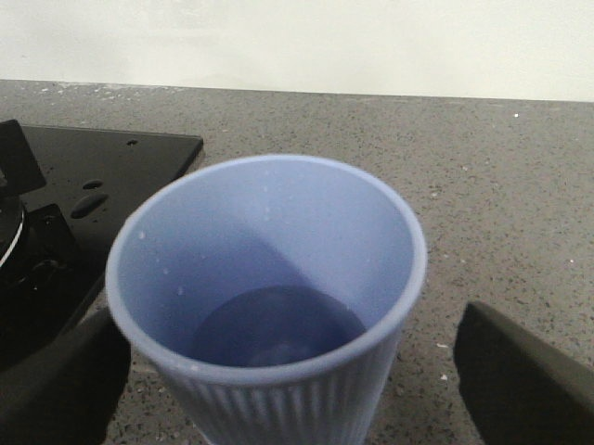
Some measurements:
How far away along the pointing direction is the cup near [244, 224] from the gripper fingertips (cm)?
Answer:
2.3
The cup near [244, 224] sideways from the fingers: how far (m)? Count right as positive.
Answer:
-0.017
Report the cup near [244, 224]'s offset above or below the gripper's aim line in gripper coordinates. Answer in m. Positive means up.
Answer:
0.021
